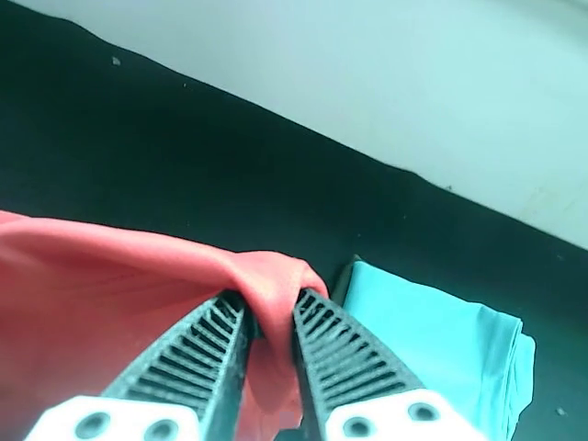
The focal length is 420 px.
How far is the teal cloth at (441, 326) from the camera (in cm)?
38.7
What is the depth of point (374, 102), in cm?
45.0
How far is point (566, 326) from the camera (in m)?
0.442
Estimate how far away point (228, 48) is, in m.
0.450
